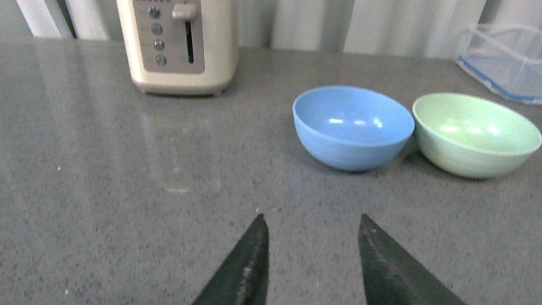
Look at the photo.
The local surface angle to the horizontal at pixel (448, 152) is 71°.
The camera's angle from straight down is 56°.
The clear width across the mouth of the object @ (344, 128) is 13 cm.
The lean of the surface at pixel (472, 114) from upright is 28°.
